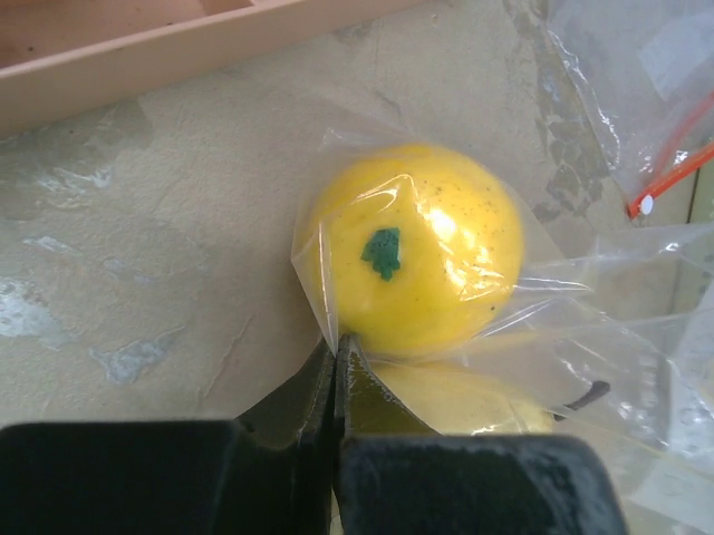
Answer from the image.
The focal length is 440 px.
Question: In the actual world, the point at (x=499, y=129) is how far from the point at (x=113, y=319)?
Answer: 9.0 in

Question: I need to know which is nearer the camera, the point at (x=384, y=494) or the point at (x=113, y=319).
Answer: The point at (x=384, y=494)

Question: Find which of the point at (x=235, y=172) and the point at (x=683, y=195) lies farther from the camera.
Answer: The point at (x=683, y=195)

Question: How far from the camera would you say the point at (x=499, y=129) is?
Answer: 10.3 in

Question: Using depth, how far is the point at (x=384, y=494) from the point at (x=393, y=174)?
Answer: 5.4 in

Question: The point at (x=393, y=174) is how far from the camera?
Answer: 6.2 in

Question: Give me the depth of the point at (x=406, y=119).
Answer: 8.8 in

